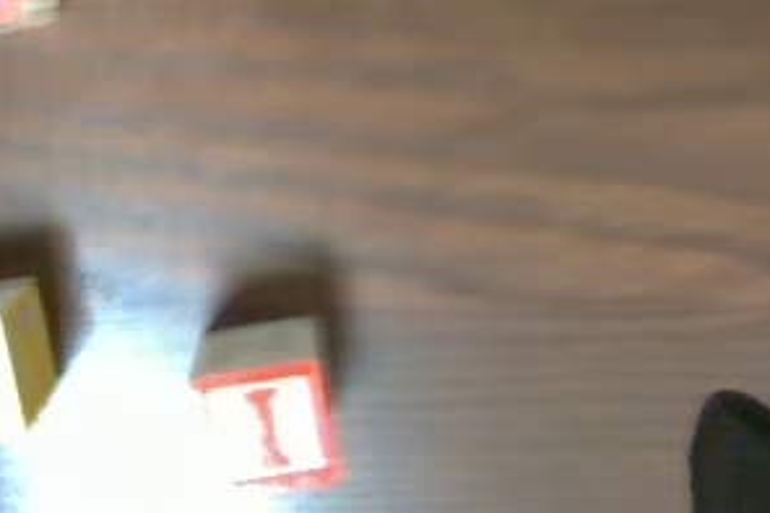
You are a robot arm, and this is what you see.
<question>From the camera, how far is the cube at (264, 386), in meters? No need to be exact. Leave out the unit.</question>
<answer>0.19</answer>
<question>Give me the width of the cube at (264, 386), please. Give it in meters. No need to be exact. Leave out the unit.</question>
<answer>0.03</answer>
